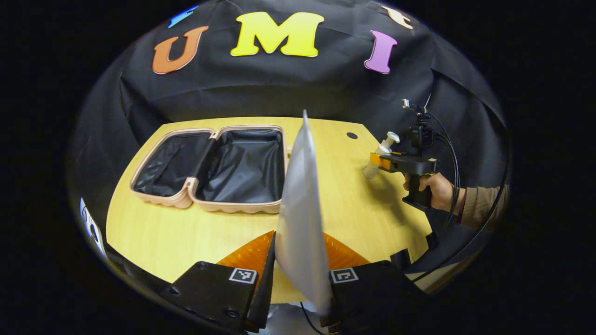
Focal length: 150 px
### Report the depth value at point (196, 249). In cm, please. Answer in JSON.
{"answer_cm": 22.6}

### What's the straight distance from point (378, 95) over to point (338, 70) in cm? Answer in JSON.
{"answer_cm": 25.8}

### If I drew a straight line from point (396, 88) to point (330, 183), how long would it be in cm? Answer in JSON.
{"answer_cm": 68.1}

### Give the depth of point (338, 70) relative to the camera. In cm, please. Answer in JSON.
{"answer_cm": 46.6}

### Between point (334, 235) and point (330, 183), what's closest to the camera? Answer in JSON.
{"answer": "point (334, 235)"}

